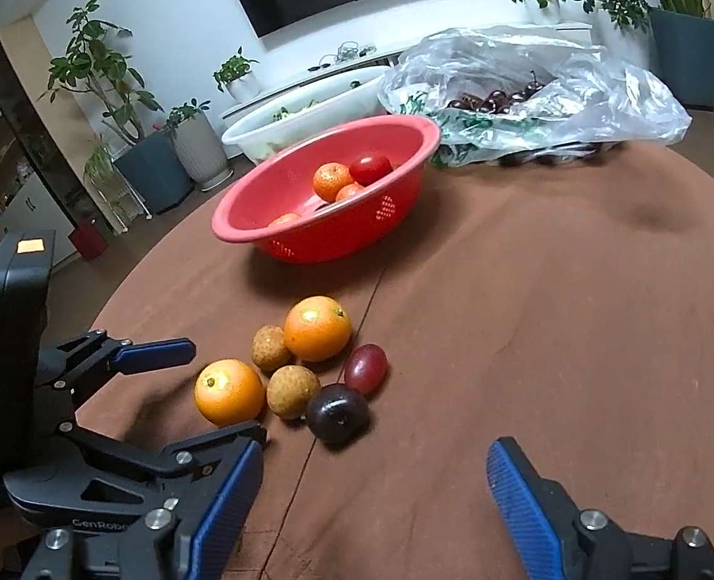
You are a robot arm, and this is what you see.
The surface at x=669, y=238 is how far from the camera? approximately 18.8cm
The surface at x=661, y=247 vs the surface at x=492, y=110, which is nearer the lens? the surface at x=661, y=247
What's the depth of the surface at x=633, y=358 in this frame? approximately 14.5cm
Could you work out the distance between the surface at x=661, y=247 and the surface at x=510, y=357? approximately 13.4cm
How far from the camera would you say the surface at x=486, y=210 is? approximately 27.1cm
